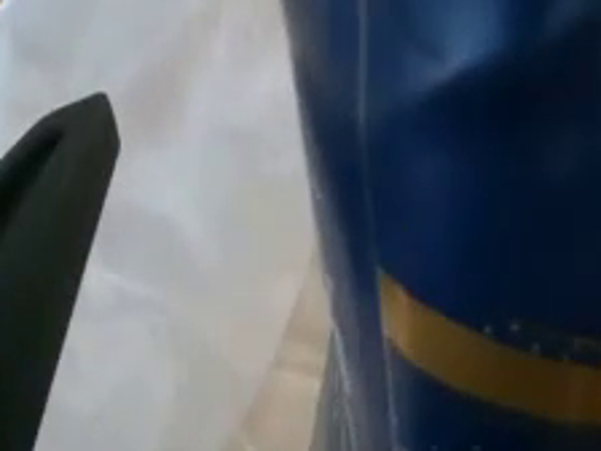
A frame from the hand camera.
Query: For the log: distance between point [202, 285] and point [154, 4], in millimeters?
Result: 51 millimetres
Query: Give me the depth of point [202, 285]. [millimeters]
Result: 161 millimetres
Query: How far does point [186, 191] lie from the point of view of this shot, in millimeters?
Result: 154 millimetres
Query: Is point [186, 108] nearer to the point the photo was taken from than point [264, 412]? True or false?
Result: true
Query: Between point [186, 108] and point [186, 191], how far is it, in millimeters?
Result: 14 millimetres
